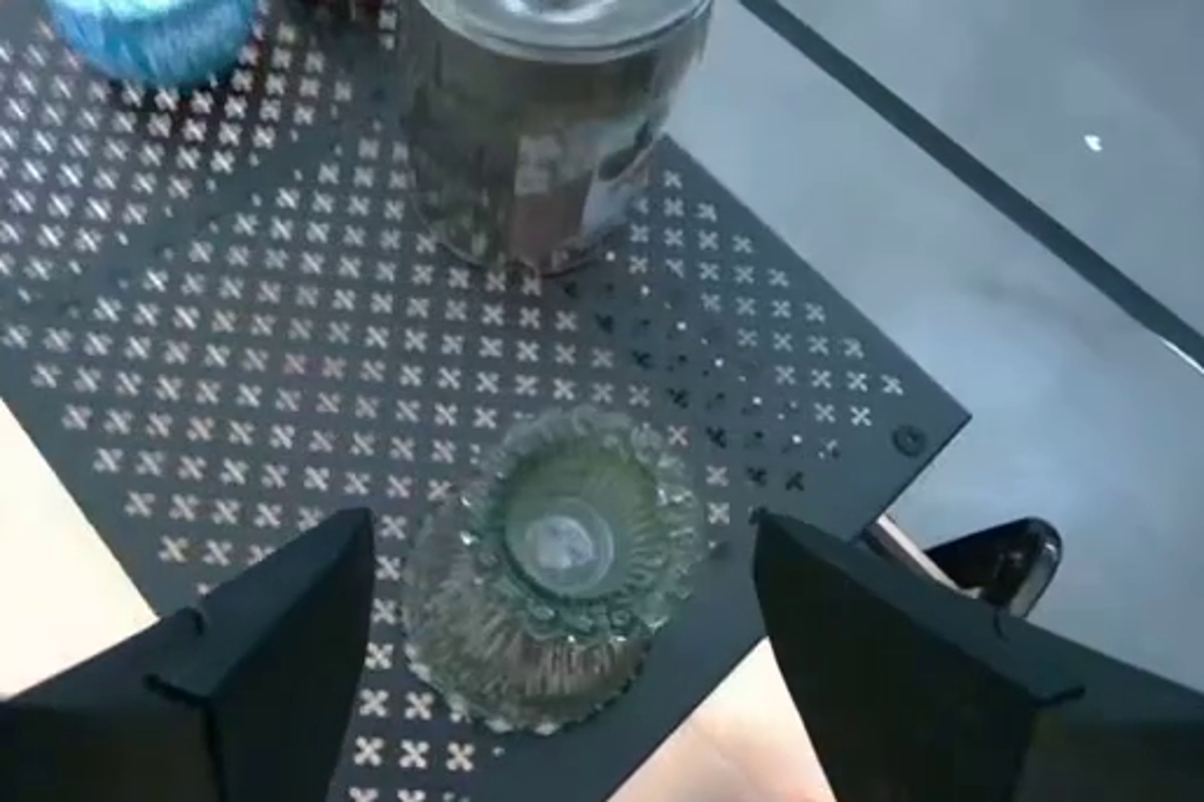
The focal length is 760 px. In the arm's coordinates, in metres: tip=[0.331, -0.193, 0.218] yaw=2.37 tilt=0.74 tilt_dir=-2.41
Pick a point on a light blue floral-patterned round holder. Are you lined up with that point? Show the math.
Light blue floral-patterned round holder: at (160, 43)
Going straight down, the gripper lands at: (518, 628)
Offset right in the picture ≈ -0.109 m
Offset up in the picture ≈ 0.163 m
Picture right, in the arm's axes = (cos(yaw), sin(yaw)) = (cos(2.37), sin(2.37)) = (-0.717, 0.697)
Picture up, in the arm's axes = (-sin(yaw), cos(yaw)) = (-0.697, -0.717)
Move = offset right * picture right + offset up * picture up = -0.109 * (-0.717, 0.697) + 0.163 * (-0.697, -0.717) = (-0.035, -0.193) m
New position = tip + move = (0.331, -0.193) + (-0.035, -0.193) = (0.296, -0.386) m
Length of the move = sqrt((-0.035)^2 + (-0.193)^2) = 0.196 m
Lined up (within 0.02 m)? 0.196 >= 0.02, so no
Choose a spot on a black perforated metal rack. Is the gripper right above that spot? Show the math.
Black perforated metal rack: at (263, 370)
Going straight down, the gripper lands at: (518, 628)
Offset right in the picture ≈ -0.073 m
Offset up in the picture ≈ 0.071 m
Picture right, in the arm's axes = (cos(yaw), sin(yaw)) = (cos(2.37), sin(2.37)) = (-0.717, 0.697)
Picture up, in the arm's axes = (-sin(yaw), cos(yaw)) = (-0.697, -0.717)
Move = offset right * picture right + offset up * picture up = -0.073 * (-0.717, 0.697) + 0.071 * (-0.697, -0.717) = (0.003, -0.102) m
New position = tip + move = (0.331, -0.193) + (0.003, -0.102) = (0.334, -0.295) m
Length of the move = sqrt(0.003^2 + (-0.102)^2) = 0.102 m
Lined up (within 0.02 m)? 0.102 >= 0.02, so no
